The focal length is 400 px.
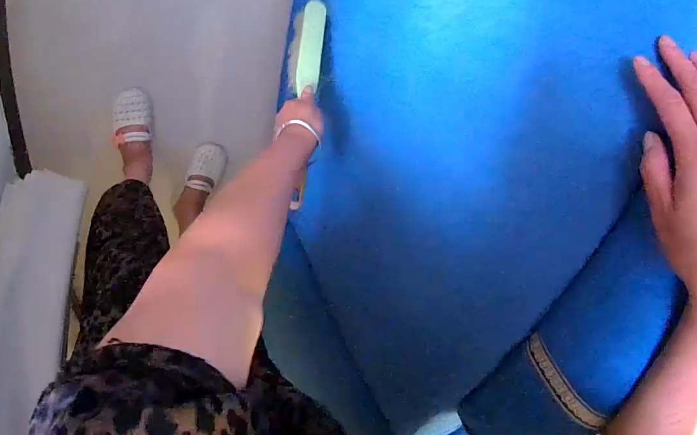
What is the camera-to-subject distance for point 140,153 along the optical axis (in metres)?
0.823

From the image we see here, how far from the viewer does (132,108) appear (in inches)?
30.50

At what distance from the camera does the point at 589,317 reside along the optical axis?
0.295 metres

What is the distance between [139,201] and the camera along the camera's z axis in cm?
67.7

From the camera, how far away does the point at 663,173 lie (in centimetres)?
18.9

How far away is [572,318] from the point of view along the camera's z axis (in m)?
0.314

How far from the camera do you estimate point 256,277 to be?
0.329 meters
